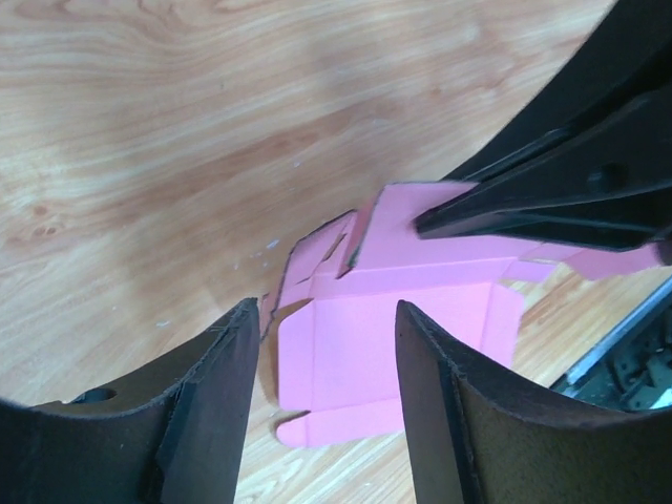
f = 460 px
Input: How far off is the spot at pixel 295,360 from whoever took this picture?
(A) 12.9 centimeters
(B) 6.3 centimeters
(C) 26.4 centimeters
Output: (C) 26.4 centimeters
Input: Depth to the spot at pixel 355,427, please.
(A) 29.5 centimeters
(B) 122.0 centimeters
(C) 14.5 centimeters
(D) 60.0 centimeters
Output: (A) 29.5 centimeters
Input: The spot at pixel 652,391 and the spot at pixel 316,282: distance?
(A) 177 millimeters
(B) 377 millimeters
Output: (B) 377 millimeters
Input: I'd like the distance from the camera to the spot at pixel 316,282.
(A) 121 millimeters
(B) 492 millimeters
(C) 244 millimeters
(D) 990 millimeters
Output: (C) 244 millimeters
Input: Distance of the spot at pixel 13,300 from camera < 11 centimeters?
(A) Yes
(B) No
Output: (B) No
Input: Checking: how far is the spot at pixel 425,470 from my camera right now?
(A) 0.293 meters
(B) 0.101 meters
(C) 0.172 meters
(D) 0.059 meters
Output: (B) 0.101 meters
